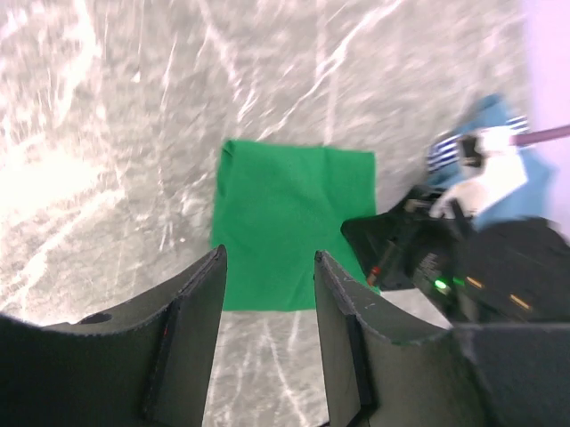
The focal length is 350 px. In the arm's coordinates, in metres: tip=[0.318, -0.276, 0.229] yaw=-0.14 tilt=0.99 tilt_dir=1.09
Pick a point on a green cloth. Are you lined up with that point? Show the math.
Green cloth: pixel (286, 199)
Spot straight below the gripper: (180, 238)
Gap right in the picture ≈ 0.109 m
Gap up in the picture ≈ 0.042 m
Picture right, in the arm's axes = (cos(yaw), sin(yaw)) = (cos(-0.14), sin(-0.14)) = (0.990, -0.140)
Picture up, in the arm's axes = (-sin(yaw), cos(yaw)) = (0.140, 0.990)
Move = gap right * picture right + gap up * picture up = 0.109 * (0.990, -0.140) + 0.042 * (0.140, 0.990) = (0.114, 0.026) m
Target = tip + move = (0.318, -0.276) + (0.114, 0.026) = (0.432, -0.250) m
Distance to move = sqrt(0.114^2 + 0.026^2) = 0.117 m
Lined up (within 0.02 m)? 0.117 >= 0.02, so no
